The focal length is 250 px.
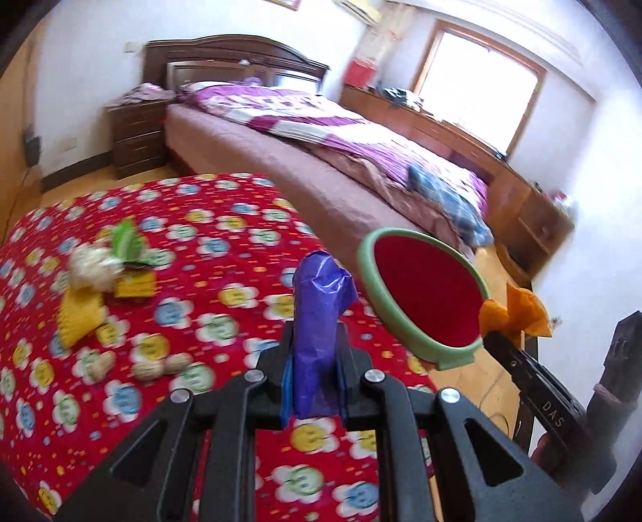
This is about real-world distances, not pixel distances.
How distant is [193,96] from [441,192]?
157.8 cm

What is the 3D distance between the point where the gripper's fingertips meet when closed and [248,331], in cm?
12.3

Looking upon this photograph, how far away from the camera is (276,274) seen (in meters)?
0.290

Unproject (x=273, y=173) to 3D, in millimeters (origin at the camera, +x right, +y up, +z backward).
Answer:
(-160, 330, -832)

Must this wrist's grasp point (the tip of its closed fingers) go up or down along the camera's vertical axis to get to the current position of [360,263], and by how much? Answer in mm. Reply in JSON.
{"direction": "up", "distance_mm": 38}

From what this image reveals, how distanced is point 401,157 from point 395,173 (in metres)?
0.493

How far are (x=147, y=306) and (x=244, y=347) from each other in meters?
0.114

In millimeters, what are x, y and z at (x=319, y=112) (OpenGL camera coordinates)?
(11, 1176, -1642)

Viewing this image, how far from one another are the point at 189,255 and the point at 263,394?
253 millimetres

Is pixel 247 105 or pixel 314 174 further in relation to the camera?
pixel 247 105

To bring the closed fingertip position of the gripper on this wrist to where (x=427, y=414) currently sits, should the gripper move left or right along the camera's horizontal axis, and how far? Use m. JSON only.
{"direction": "right", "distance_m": 0.035}

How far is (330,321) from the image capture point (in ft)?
0.322

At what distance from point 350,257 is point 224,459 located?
2.286ft

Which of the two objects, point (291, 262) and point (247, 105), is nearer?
point (291, 262)

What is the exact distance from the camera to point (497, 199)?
209.8 cm

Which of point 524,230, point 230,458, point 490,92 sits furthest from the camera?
point 490,92

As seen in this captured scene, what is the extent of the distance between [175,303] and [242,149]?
34.12 inches

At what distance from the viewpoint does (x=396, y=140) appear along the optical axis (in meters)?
1.627

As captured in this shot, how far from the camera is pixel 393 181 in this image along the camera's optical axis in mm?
775

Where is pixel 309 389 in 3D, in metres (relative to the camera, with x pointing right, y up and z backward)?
(-0.003, -0.047, -0.085)

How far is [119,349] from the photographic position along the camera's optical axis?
0.166 metres

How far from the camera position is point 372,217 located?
70.4 cm

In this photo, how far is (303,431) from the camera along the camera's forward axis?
0.566 ft

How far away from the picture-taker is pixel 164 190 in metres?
0.354

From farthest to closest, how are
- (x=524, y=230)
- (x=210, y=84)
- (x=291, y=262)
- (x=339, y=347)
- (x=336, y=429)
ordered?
1. (x=524, y=230)
2. (x=210, y=84)
3. (x=291, y=262)
4. (x=336, y=429)
5. (x=339, y=347)

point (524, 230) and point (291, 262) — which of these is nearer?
point (291, 262)

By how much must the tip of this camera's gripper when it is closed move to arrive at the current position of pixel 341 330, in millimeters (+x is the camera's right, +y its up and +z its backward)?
(10, 7, 26)
